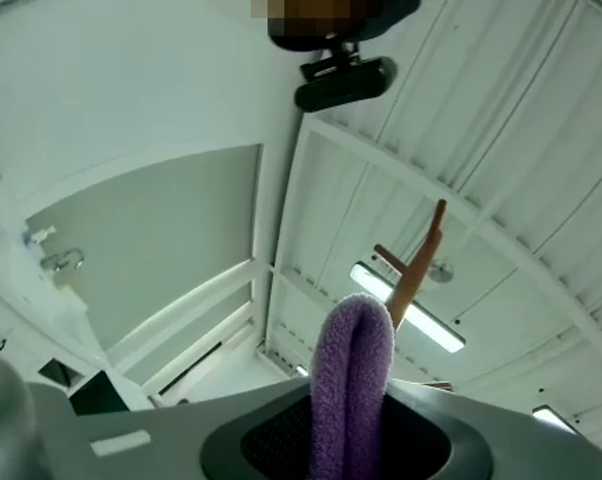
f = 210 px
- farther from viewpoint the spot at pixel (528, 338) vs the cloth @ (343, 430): The spot at pixel (528, 338).
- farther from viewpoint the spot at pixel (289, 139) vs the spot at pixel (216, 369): The spot at pixel (216, 369).
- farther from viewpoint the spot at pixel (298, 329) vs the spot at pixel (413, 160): The spot at pixel (298, 329).
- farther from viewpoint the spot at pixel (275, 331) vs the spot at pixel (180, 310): The spot at pixel (275, 331).
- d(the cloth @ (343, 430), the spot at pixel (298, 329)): 12.5 feet.
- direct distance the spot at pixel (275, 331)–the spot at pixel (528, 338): 12.8 feet.
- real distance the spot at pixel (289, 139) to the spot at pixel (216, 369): 12.3 feet.
